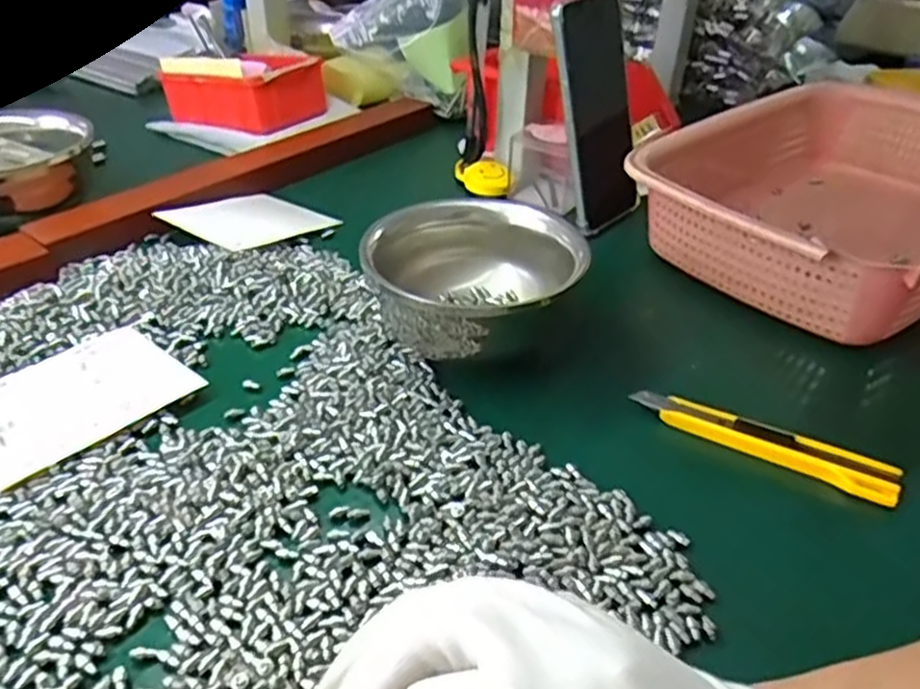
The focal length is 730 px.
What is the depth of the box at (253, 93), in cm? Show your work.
Opposite edges: (165, 97), (325, 90)
True span ≈ 15.8 cm
Span in the image = √((325 − 165)² + (97 − 90)²) = 160 px
Distance from the camera = focal length × true span ÷ span in the image = 730 × 15.8 ÷ 160 = 72.1 cm
